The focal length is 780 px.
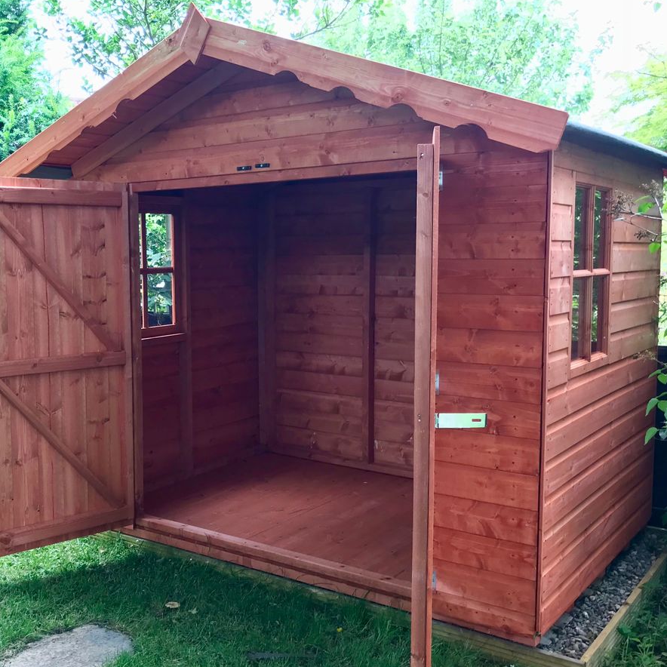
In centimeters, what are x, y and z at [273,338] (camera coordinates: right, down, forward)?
(-55, 5, 720)

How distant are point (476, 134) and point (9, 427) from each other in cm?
314

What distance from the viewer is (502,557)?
3.80 meters

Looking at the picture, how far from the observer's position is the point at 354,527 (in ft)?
17.3

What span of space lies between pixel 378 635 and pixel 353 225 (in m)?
3.60

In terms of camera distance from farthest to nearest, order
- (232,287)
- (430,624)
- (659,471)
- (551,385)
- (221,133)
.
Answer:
(232,287) → (659,471) → (221,133) → (551,385) → (430,624)

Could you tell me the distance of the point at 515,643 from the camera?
3.81m

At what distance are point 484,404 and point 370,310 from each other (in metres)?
2.86

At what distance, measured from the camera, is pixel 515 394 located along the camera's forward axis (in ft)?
12.2

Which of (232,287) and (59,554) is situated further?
(232,287)

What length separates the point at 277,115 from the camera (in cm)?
444

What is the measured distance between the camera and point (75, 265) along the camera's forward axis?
4895 mm

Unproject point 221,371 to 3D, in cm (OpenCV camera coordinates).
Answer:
(-98, 33, 681)

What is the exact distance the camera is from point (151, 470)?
614 centimetres

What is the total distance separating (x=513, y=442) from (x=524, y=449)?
58 mm

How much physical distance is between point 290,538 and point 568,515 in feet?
5.94

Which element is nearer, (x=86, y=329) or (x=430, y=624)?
(x=430, y=624)

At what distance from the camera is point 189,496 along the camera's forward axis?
6006mm

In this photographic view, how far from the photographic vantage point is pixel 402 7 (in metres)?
21.5

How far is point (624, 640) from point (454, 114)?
2.82 m

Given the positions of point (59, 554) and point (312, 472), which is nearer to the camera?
point (59, 554)

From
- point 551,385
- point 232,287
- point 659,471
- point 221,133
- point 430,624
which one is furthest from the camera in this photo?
point 232,287

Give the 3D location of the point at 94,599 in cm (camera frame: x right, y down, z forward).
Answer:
(-139, 155, 454)
